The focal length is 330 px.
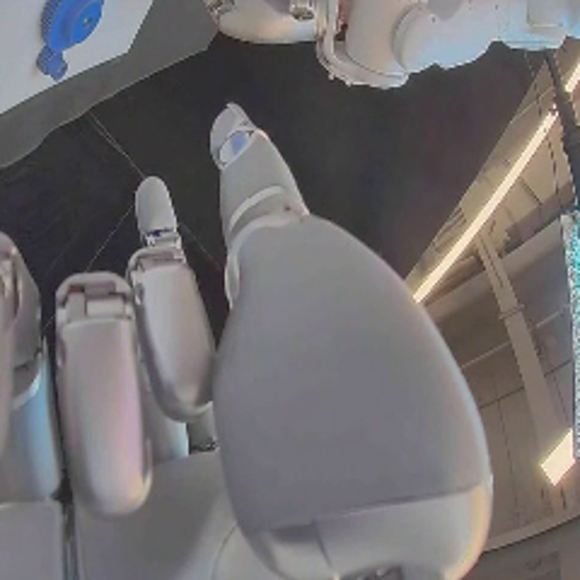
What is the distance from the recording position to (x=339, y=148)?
1010 mm

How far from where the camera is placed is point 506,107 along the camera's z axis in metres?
1.03

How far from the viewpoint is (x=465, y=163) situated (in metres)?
1.10

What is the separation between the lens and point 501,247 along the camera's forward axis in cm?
254.5

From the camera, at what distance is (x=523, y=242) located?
8.194 ft

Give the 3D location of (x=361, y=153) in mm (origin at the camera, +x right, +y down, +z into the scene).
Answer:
(241, -355, 1036)

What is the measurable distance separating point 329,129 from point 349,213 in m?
0.26

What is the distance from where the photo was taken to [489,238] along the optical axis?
239.2 centimetres

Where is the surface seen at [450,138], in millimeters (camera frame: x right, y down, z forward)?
(583, -413, 1051)

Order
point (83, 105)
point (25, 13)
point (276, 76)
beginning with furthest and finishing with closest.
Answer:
point (276, 76) → point (83, 105) → point (25, 13)

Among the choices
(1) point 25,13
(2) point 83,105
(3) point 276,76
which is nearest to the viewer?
(1) point 25,13

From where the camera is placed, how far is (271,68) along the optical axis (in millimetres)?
872

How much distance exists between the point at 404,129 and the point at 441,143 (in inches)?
6.11

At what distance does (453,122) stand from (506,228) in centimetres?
208.0

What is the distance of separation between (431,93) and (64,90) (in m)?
1.07

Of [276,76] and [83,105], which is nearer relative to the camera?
[83,105]

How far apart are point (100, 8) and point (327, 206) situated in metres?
0.95

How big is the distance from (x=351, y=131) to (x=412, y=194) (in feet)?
1.00

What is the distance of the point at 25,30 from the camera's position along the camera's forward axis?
15.1 centimetres

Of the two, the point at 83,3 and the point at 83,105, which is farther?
the point at 83,105

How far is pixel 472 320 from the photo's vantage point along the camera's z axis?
254.9 cm

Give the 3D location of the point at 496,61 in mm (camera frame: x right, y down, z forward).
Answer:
(767, -625, 944)
